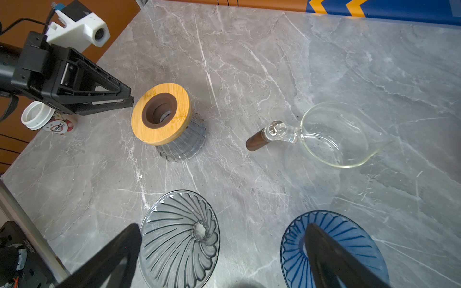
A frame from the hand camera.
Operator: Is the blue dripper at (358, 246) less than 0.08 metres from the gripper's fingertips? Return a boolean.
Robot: False
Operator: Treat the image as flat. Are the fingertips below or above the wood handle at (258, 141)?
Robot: Below
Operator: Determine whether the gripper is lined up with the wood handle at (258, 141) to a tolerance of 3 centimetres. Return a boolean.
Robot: False
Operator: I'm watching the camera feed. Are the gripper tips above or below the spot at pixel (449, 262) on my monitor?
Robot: Above
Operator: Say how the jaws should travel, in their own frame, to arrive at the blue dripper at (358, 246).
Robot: Right 0.141 metres / down 0.082 metres / forward 0.041 metres
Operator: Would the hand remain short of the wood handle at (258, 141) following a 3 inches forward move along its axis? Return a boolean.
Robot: True
